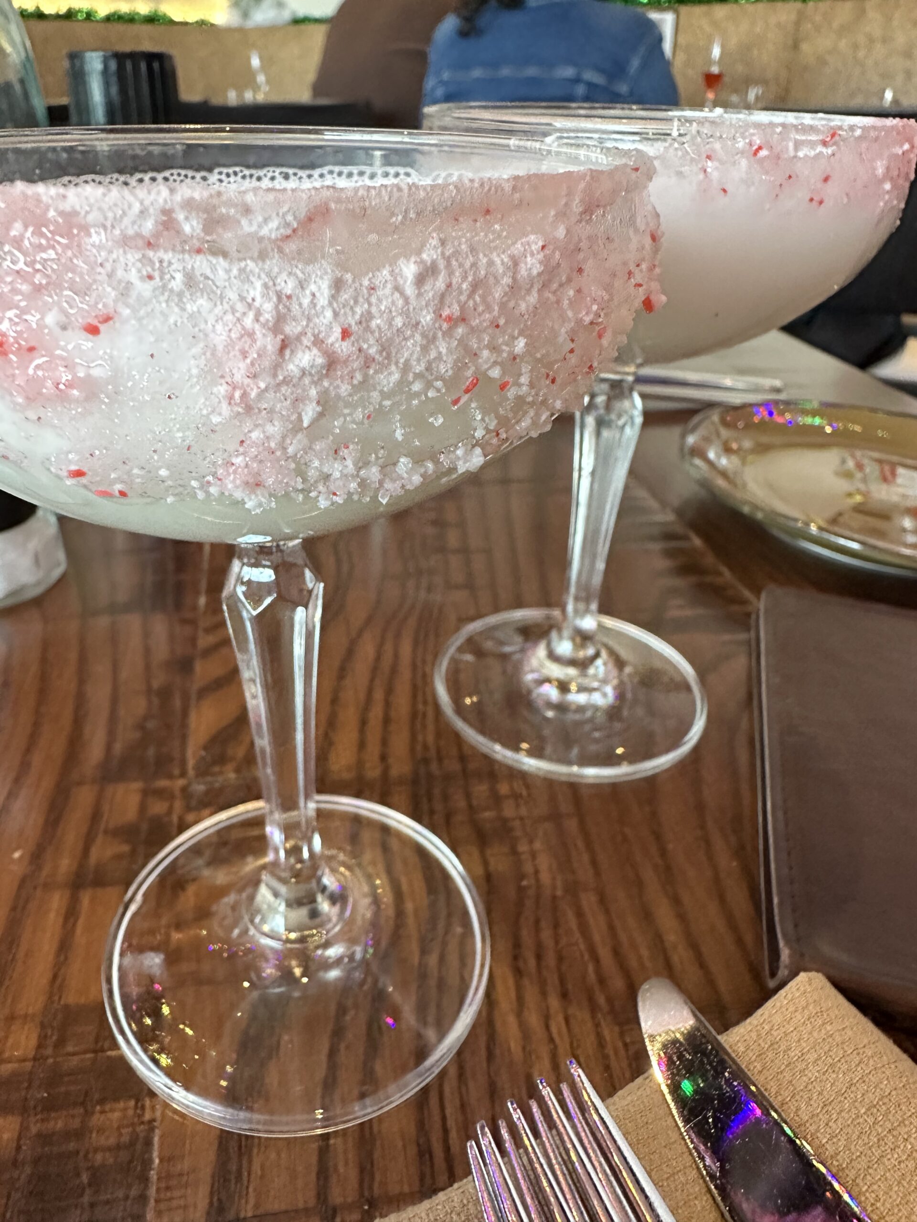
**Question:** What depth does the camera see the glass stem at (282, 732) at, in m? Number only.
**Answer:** 0.207

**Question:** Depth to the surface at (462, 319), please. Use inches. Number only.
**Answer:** 5.3

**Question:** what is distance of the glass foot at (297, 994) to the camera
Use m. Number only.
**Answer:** 0.208

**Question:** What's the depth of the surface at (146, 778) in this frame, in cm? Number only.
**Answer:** 23.1

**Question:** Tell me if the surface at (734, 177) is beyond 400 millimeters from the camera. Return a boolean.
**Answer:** false

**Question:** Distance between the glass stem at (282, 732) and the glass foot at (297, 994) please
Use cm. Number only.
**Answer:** 4.8

